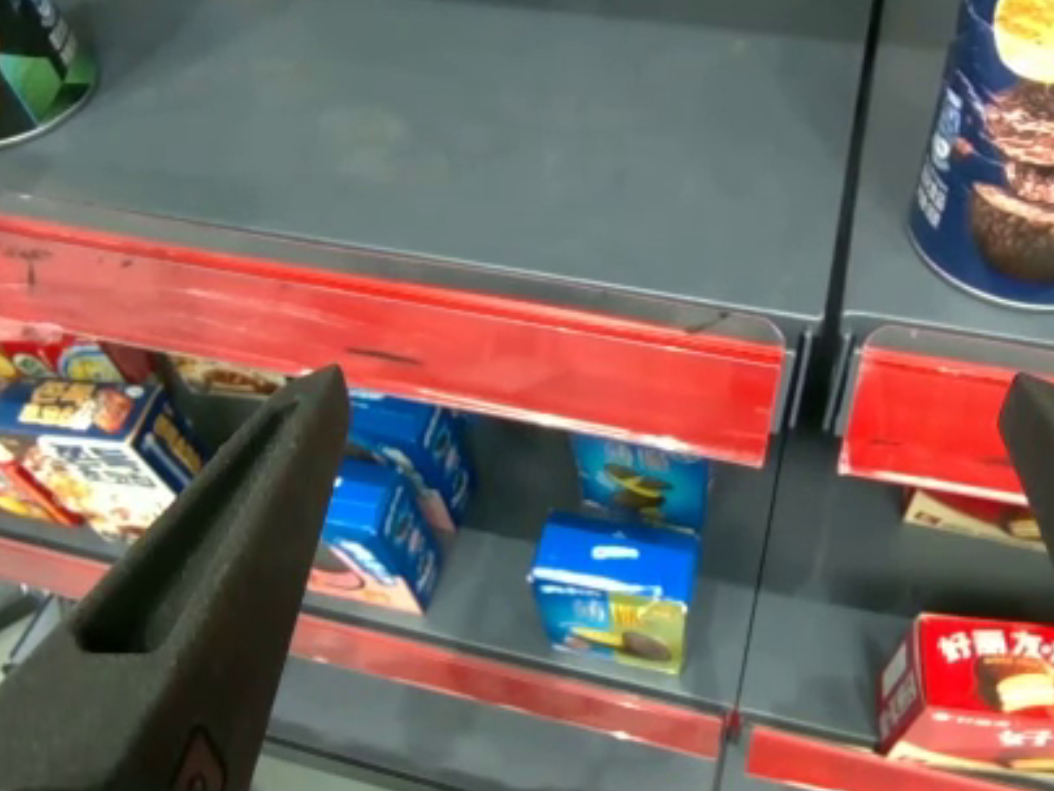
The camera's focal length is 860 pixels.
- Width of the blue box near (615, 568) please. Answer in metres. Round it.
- Approximately 0.10 metres.
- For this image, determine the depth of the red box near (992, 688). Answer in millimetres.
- Approximately 484 millimetres.
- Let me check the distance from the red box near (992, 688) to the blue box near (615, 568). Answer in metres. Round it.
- Approximately 0.22 metres.
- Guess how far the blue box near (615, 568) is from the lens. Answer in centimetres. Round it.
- Approximately 51 centimetres.
